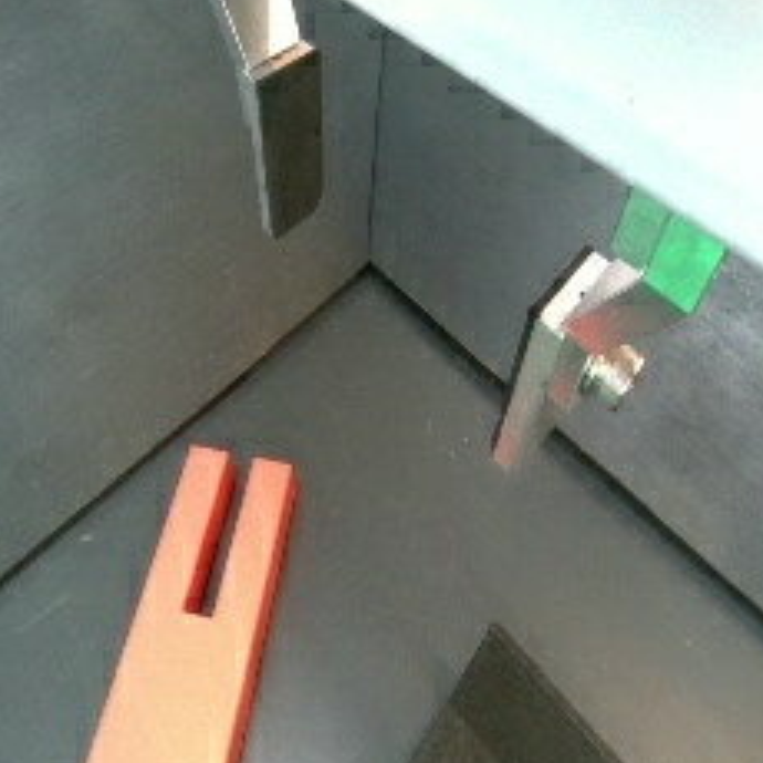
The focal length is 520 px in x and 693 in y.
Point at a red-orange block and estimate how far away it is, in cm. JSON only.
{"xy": [167, 751], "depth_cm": 23.2}
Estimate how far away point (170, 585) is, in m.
0.268
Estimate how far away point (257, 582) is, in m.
0.270
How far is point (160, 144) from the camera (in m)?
0.322
